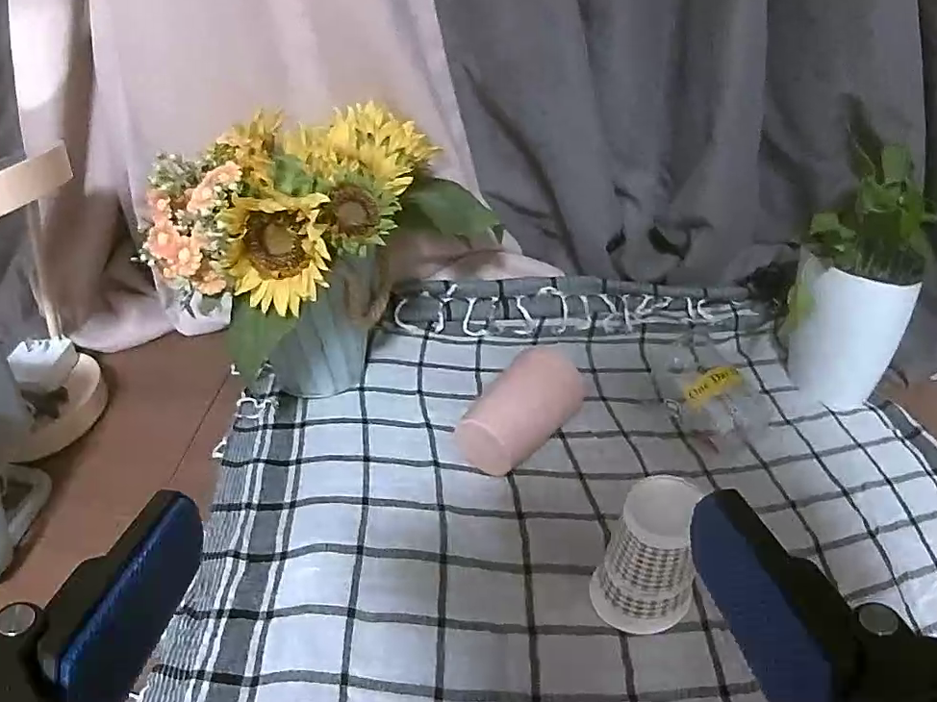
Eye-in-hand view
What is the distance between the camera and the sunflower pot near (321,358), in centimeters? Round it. Its depth is about 57 cm.
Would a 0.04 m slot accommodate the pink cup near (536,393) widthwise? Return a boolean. False
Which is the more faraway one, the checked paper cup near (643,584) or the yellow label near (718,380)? The more distant is the yellow label.
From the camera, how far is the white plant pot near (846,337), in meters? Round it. The depth is 0.50 m.
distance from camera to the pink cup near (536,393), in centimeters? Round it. Roughly 50 cm.
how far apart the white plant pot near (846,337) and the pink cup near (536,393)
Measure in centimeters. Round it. Approximately 33 cm.
